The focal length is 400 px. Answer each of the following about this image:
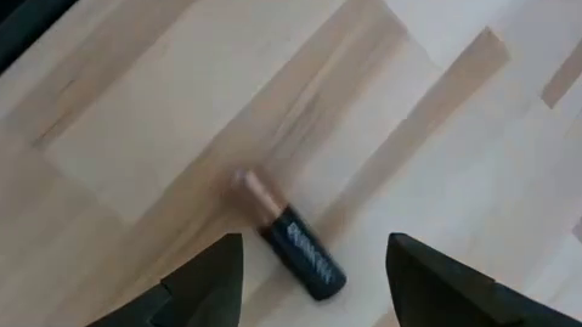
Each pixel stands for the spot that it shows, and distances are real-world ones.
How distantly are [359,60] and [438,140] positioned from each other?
0.045 metres

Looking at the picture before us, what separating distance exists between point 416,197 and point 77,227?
12.5 centimetres

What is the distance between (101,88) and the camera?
0.419 feet

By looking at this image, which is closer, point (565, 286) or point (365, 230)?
point (365, 230)

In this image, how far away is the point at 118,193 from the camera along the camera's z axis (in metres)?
0.129

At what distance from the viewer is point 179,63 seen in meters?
0.134

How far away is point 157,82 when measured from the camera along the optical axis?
0.132m

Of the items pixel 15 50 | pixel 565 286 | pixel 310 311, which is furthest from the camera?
pixel 565 286

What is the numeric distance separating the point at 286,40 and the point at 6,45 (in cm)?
8.9

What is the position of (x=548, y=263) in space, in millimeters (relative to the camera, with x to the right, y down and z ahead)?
(115, 44, 176)

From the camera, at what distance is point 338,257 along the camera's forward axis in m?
0.150

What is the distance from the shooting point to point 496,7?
0.166 m

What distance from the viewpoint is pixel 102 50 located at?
12.8 cm

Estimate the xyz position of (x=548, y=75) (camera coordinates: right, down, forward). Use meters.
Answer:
(0.110, -0.037, 0.173)

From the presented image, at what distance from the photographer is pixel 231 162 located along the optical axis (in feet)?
0.455

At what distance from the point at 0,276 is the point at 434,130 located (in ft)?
0.534

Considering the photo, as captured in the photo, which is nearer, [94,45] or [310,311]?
[94,45]

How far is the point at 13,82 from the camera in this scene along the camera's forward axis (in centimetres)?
12.1

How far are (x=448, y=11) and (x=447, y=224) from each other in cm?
8.5

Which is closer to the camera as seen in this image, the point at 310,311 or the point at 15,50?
the point at 15,50

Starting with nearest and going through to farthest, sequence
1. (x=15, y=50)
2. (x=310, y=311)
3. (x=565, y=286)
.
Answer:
(x=15, y=50) < (x=310, y=311) < (x=565, y=286)

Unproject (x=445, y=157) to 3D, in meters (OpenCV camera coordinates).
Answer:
(0.062, -0.002, 0.161)
